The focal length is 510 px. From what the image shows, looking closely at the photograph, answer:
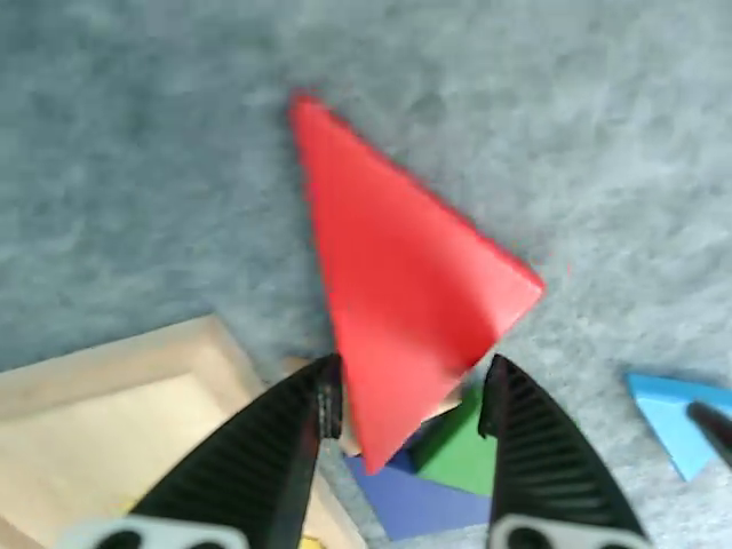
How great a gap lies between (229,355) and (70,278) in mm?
41

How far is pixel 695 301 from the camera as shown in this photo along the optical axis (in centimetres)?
12.8

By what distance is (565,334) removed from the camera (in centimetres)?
13.4

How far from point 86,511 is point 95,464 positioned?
28 millimetres

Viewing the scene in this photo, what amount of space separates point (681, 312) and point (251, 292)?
4.22 inches

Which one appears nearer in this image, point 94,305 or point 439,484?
point 94,305

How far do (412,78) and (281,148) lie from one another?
0.096 ft

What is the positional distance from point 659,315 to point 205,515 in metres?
0.113

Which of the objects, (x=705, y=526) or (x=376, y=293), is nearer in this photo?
(x=376, y=293)

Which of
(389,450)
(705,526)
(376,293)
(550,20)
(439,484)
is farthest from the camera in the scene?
(705,526)

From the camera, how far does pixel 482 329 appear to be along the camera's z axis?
11.7 cm

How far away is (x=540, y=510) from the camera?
80 mm

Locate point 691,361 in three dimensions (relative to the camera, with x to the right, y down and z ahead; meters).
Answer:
(0.084, 0.023, 0.140)

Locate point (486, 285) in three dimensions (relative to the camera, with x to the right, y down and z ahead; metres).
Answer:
(0.024, 0.002, 0.113)

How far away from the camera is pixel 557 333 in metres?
0.134

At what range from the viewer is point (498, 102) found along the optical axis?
0.100 m

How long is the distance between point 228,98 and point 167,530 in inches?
2.94

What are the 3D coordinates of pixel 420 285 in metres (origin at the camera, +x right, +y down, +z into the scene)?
(0.009, 0.002, 0.113)

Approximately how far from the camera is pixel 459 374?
0.123 meters

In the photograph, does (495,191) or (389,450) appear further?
(389,450)

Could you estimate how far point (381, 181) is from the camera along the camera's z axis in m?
0.103

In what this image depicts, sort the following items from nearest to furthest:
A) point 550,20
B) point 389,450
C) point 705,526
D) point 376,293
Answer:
point 550,20 → point 376,293 → point 389,450 → point 705,526

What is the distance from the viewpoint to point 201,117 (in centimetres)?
10.1
